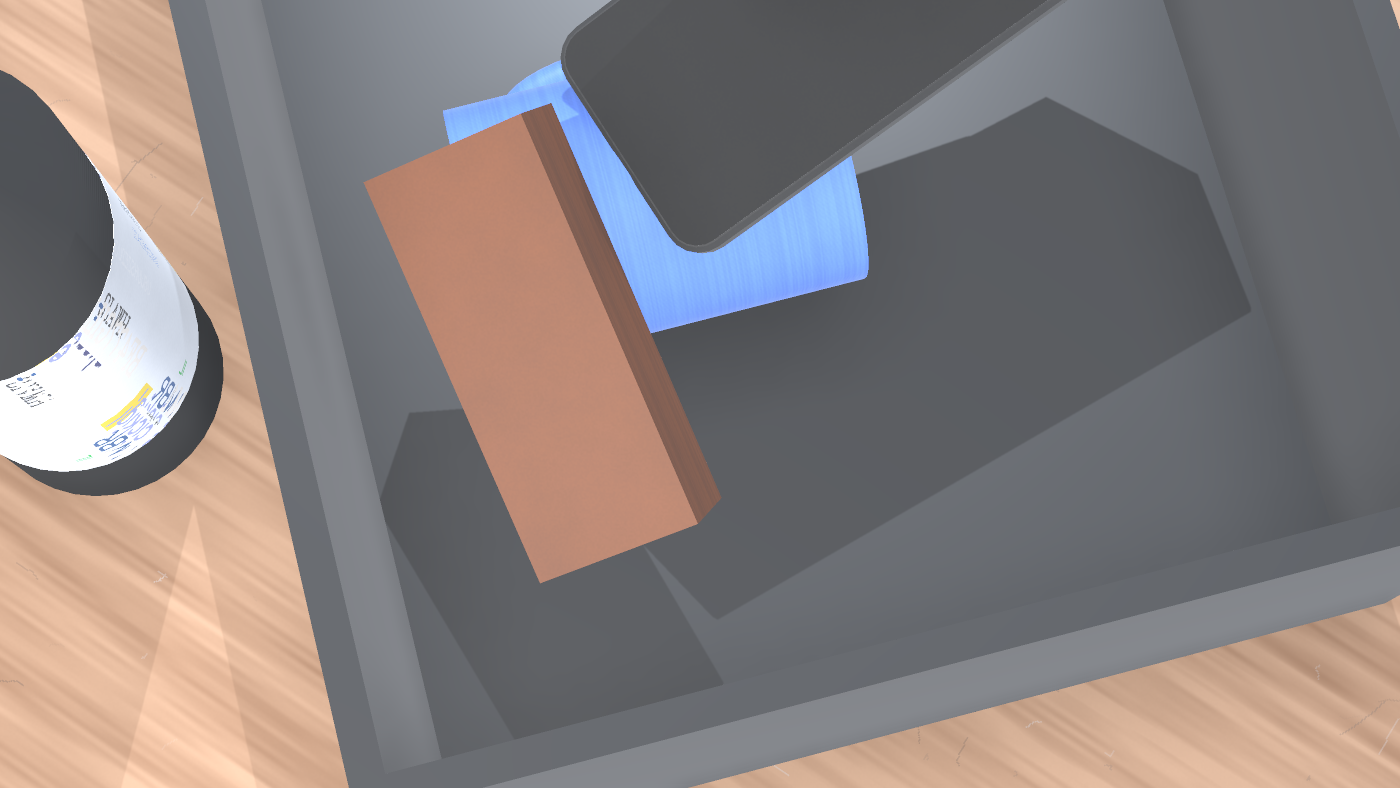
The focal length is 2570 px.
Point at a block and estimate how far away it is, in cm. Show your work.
Position in the image: (545, 343)
Edge pixels: (457, 142), (634, 547)
Apparent span = sqrt((634 - 457)^2 + (547 - 142)^2) = 442 px
Physical span: about 12.0 cm
Depth = focal length * physical span / apparent span = 2570 * 12.0 / 442 = 69.8 cm
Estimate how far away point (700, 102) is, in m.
0.72
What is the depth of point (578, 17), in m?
0.83
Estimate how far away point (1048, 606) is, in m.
0.62
